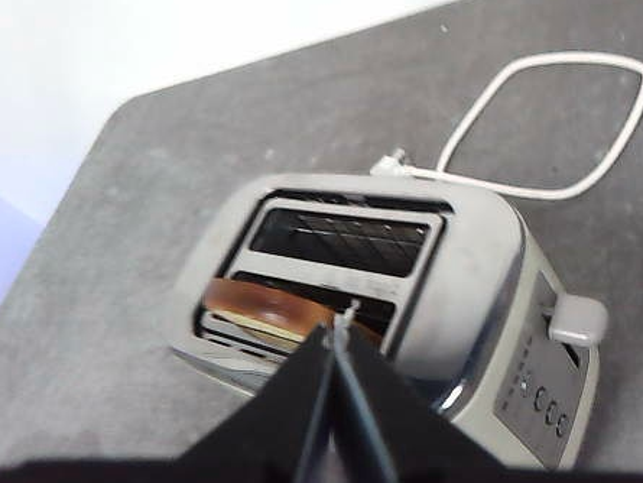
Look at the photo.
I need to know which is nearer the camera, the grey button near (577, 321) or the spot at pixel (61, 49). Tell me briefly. That would be the grey button near (577, 321).
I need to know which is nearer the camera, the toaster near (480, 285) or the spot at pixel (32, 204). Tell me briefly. That would be the toaster near (480, 285).
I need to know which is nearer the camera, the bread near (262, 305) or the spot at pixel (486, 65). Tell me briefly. That would be the bread near (262, 305).
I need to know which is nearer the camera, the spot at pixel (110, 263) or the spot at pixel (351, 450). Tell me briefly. That would be the spot at pixel (351, 450).
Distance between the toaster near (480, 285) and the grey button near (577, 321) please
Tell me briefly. About 59 millimetres.
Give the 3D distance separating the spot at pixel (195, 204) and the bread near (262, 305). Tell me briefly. Estimated: 488 millimetres.
